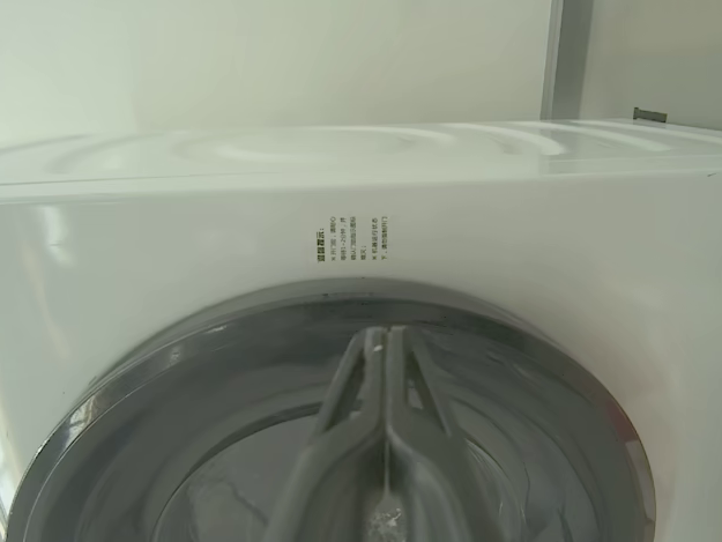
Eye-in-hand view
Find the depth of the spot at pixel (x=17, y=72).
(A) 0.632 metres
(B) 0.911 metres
B
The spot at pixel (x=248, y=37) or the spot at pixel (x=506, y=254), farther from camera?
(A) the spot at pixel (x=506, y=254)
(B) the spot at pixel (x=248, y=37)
B
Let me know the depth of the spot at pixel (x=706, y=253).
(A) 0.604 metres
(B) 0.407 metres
B
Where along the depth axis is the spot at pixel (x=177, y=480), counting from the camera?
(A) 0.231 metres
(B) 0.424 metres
B
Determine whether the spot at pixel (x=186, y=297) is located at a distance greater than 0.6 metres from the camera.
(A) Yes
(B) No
B
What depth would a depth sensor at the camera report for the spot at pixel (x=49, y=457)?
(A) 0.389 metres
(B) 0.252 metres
A
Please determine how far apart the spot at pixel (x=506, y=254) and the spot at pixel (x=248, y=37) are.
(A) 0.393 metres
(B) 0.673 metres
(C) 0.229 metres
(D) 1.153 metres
B
